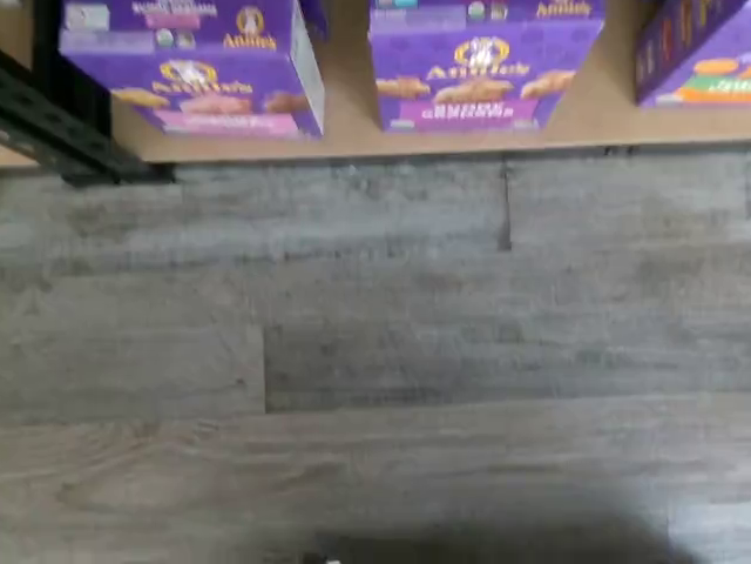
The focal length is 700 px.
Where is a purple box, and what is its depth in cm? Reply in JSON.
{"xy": [460, 64], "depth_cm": 46.2}
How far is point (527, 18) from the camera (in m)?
0.417
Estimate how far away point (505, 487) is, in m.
0.655
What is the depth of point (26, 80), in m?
0.441
